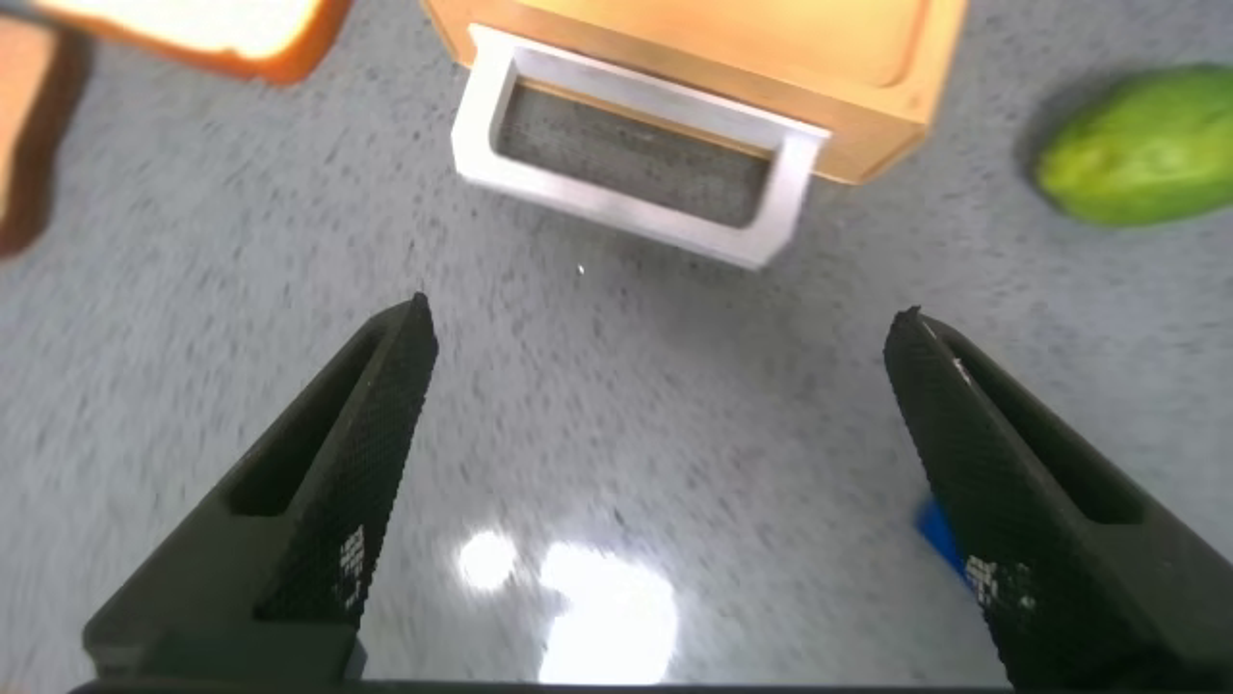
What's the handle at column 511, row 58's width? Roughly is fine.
6 cm.
